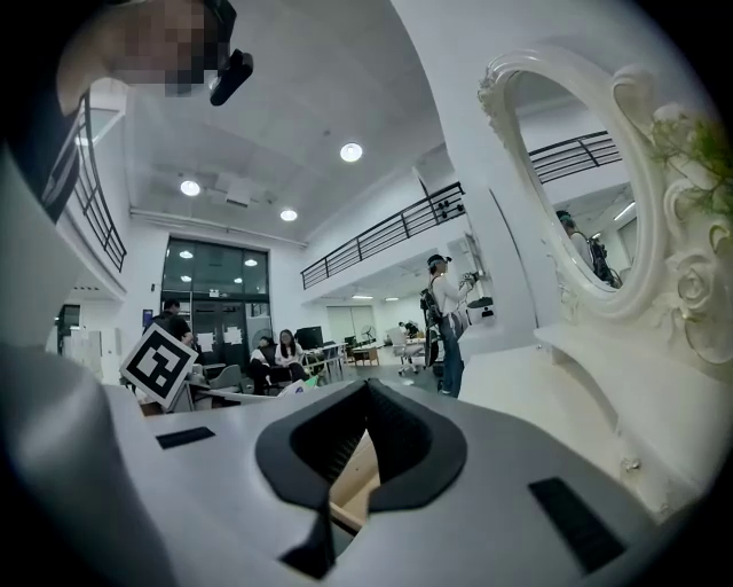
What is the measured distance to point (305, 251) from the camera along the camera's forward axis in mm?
6518

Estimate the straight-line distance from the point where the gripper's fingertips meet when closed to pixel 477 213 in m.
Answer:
1.537

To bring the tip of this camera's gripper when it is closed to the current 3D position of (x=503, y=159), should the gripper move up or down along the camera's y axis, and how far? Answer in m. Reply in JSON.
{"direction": "up", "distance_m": 0.739}

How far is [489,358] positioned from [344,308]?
21.674ft

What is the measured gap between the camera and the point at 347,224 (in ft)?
17.296

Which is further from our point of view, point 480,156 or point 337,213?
point 337,213

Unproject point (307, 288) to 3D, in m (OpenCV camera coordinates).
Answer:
(-2.121, -0.211, 6.037)

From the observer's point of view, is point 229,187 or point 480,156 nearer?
point 480,156

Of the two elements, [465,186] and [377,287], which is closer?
[465,186]

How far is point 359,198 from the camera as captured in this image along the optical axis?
495.9 centimetres

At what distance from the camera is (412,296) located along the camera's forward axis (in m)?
7.062

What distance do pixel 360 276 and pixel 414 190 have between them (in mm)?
2693

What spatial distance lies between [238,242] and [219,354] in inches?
137.62

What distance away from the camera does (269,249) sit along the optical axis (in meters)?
5.543

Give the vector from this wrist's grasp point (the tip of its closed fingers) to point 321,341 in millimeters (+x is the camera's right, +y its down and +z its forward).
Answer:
(-947, 933, 3413)

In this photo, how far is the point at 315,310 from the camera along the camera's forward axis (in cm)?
635.1

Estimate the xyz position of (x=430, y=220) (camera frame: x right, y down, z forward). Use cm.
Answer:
(148.6, -172.4, 375.8)

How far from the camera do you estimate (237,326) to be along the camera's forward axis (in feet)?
14.704

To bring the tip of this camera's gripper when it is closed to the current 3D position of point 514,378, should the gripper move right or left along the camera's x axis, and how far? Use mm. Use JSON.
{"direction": "right", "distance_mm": 451}

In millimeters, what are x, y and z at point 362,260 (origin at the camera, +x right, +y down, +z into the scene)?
(-111, -893, 4579)

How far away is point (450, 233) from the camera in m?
3.204

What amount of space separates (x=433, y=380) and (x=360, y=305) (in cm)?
554.8

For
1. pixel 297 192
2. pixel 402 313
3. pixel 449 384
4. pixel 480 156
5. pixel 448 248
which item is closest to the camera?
pixel 480 156

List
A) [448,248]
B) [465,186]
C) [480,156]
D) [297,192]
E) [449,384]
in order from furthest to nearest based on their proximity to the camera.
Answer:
[297,192]
[448,248]
[465,186]
[449,384]
[480,156]

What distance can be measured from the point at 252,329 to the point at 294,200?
4235mm

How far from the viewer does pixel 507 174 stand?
25.88 inches

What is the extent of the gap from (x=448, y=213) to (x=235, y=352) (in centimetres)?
701.2
